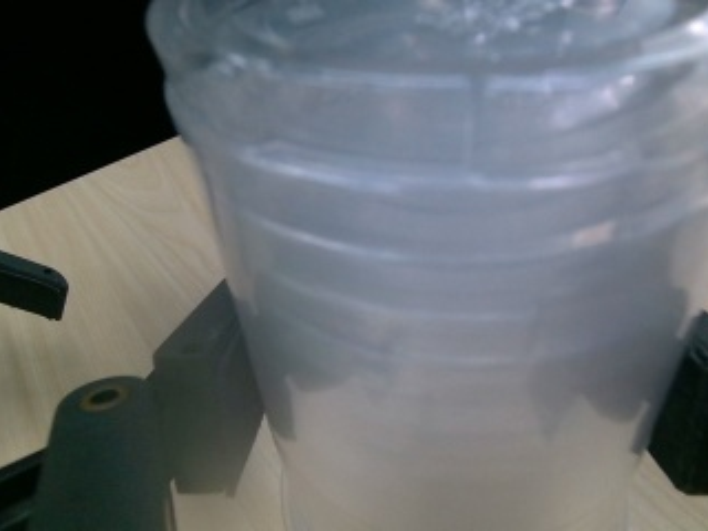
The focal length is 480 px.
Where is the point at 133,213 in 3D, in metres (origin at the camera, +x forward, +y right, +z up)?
(0.371, -0.163, 0.039)

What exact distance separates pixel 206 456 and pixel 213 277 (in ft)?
0.777

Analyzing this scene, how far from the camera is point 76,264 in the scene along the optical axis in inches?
13.26

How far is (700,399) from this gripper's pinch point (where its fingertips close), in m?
0.056

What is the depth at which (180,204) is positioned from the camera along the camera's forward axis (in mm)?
369

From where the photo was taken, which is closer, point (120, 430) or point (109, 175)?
point (120, 430)

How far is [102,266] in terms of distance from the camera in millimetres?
330

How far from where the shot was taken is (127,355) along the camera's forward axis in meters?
0.269

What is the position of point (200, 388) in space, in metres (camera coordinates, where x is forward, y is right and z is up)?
(0.074, -0.023, -0.018)

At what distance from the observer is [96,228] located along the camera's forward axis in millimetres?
364

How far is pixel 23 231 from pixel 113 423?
0.377 meters

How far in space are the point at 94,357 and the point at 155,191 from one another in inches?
6.29

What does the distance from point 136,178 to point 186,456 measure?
1.242 feet

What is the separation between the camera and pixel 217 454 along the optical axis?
7.7 centimetres

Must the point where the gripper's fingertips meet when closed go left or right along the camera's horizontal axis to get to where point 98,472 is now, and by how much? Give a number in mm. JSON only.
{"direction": "left", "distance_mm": 46}

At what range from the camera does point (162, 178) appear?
402 millimetres

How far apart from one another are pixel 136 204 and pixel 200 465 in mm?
342

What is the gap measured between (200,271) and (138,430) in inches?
10.13

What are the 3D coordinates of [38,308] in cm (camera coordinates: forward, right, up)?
(22.9, -14.2, -2.0)

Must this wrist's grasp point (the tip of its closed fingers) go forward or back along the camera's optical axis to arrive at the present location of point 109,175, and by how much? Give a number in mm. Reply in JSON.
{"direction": "forward", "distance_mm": 306}

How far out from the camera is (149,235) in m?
0.348

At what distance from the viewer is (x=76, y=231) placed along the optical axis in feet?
1.199

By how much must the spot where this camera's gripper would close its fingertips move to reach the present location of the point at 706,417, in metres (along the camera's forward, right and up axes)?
(-0.041, 0.037, -0.017)

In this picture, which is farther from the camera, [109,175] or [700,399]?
[109,175]
